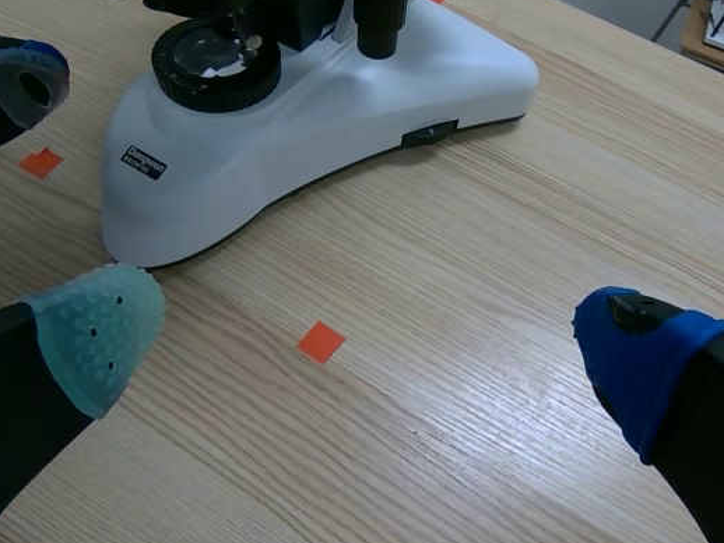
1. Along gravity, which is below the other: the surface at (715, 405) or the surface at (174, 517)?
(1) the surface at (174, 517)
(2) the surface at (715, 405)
1
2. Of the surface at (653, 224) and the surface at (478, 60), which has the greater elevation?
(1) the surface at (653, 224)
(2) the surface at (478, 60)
2
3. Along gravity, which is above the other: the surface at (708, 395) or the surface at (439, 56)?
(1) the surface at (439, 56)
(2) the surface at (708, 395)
2
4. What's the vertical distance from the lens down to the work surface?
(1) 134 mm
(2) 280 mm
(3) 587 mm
2
